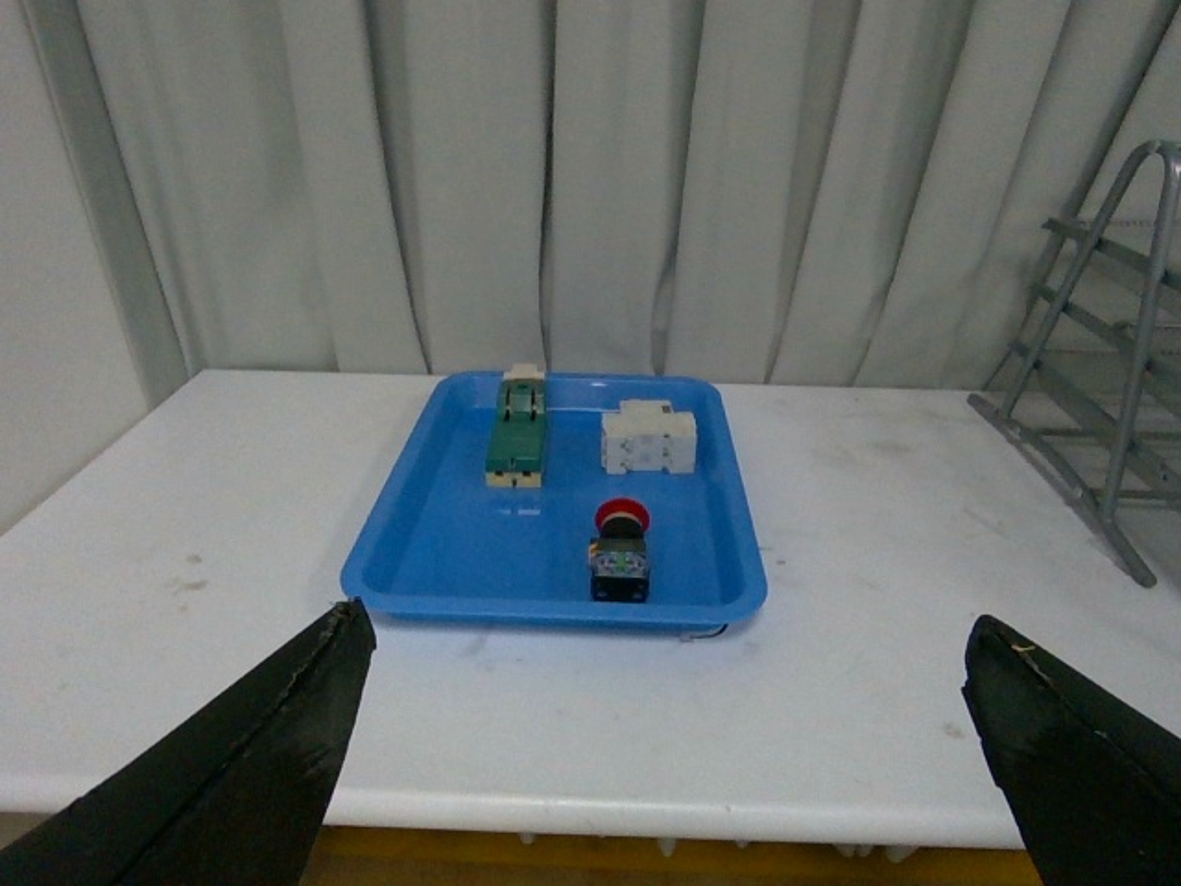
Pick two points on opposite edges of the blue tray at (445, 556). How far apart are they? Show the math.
Real span ≈ 26.3 cm
Edge pixels: (383, 489), (748, 509)
Span in pixels = √((748 - 383)² + (509 - 489)²) = 366 px
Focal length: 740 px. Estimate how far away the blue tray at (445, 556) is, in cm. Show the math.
Distance from the camera = focal length × real span / span in pixels = 740 × 26.3 / 366 = 53.2 cm
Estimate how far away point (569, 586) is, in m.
0.496
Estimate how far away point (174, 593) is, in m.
0.484
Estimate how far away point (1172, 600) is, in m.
0.491
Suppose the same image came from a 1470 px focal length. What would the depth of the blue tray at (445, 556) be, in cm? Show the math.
Distance from the camera = focal length × real span / span in pixels = 1470 × 26.3 / 366 = 105.6 cm
